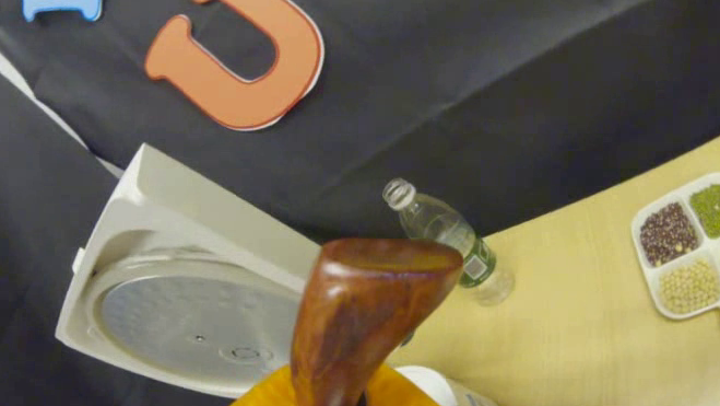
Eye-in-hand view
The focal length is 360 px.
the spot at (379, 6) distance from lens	16.0 inches
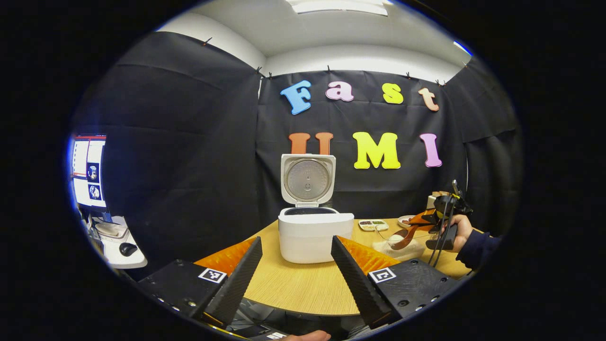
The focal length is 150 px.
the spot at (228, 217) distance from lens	34.8 inches
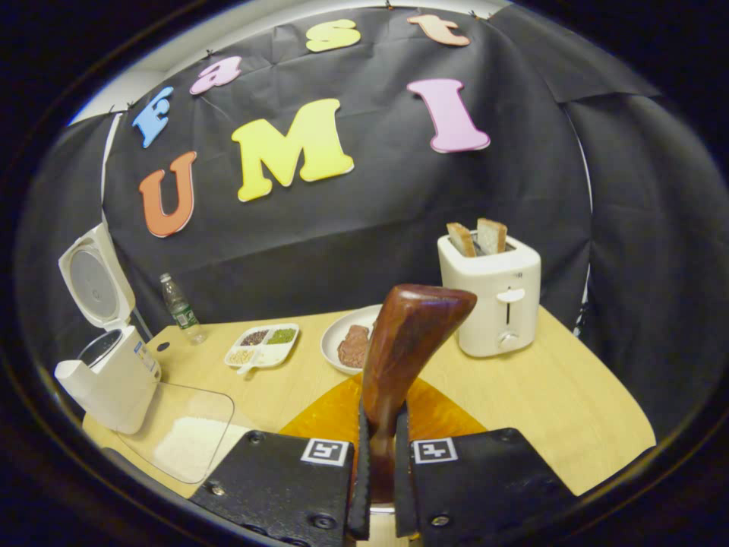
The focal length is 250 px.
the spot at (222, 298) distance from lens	28.5 inches
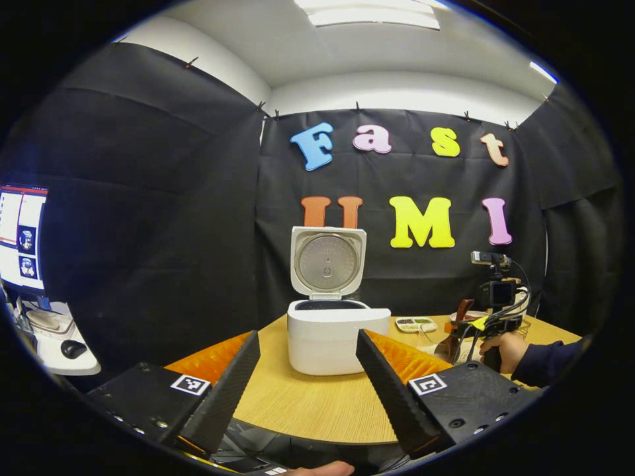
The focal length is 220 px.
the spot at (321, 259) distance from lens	25.6 inches
